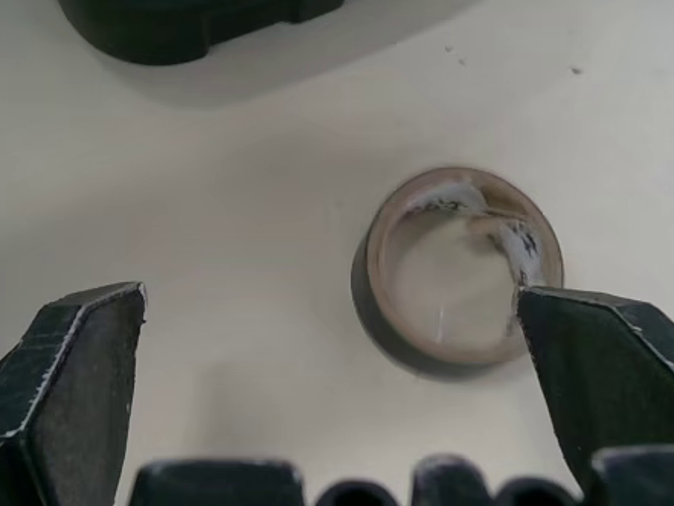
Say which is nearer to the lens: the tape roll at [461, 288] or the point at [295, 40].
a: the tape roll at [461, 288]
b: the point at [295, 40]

a

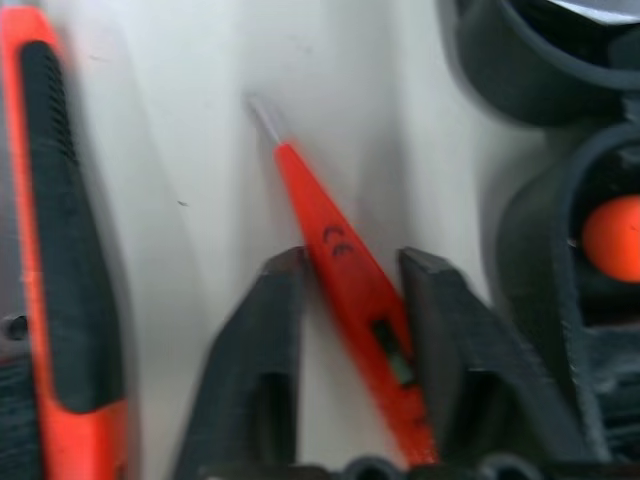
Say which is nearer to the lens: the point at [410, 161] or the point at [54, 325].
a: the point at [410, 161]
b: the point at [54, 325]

b

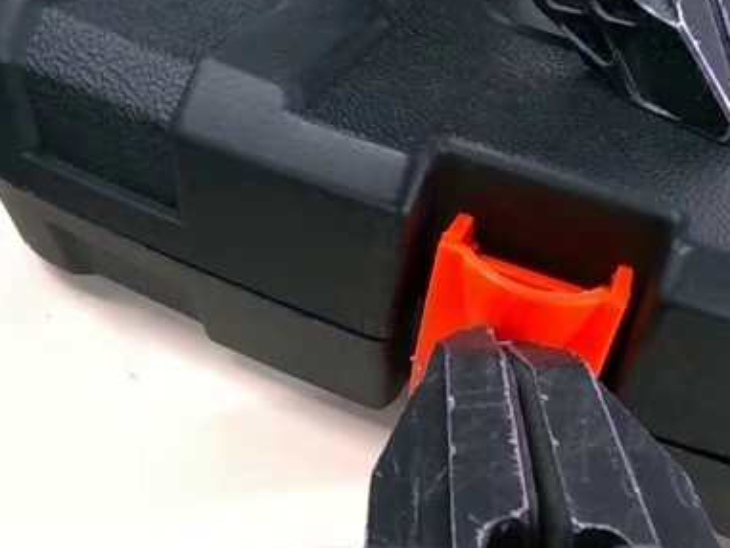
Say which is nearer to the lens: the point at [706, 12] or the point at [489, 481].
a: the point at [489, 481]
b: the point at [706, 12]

a

